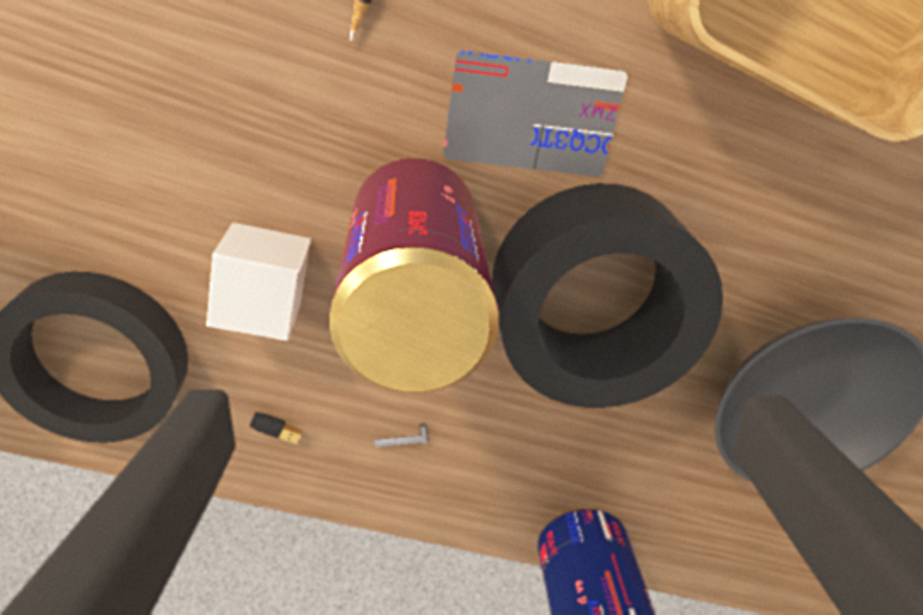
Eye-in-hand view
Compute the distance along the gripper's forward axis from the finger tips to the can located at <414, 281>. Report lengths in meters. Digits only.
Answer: 0.107
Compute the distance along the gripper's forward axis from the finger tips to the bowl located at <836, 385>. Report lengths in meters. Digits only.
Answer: 0.244
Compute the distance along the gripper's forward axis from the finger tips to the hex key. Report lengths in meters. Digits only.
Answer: 0.237
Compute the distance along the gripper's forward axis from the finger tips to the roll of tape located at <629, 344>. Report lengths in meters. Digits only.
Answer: 0.217
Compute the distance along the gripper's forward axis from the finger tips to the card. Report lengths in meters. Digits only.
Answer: 0.229
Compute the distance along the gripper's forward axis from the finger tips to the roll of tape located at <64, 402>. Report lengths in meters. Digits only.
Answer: 0.217
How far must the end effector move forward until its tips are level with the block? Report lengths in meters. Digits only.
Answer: 0.186
